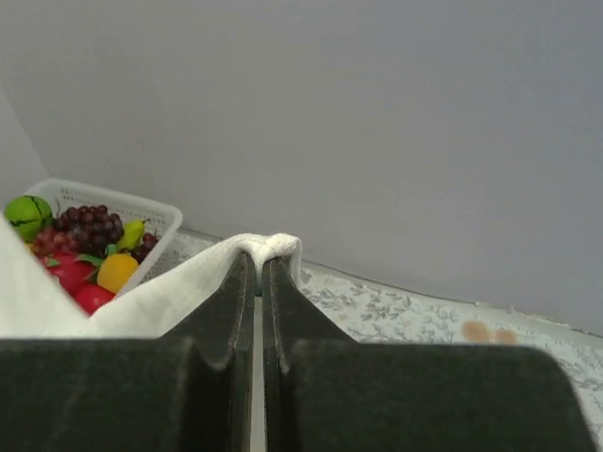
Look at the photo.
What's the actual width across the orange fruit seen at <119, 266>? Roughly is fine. about 0.06 m
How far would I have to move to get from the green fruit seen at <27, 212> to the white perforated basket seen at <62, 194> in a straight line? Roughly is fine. about 0.09 m
